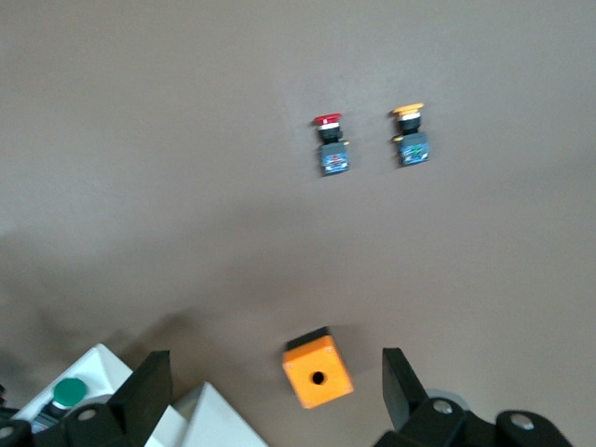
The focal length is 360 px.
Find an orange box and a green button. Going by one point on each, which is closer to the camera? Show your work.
Orange box: at (315, 370), depth ≈ 49.6 cm
Green button: at (69, 391), depth ≈ 44.3 cm
Compare the depths: 44.3 < 49.6
Closer to the camera: green button
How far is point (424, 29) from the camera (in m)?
0.47
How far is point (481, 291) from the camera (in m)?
0.54
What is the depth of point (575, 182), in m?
0.51
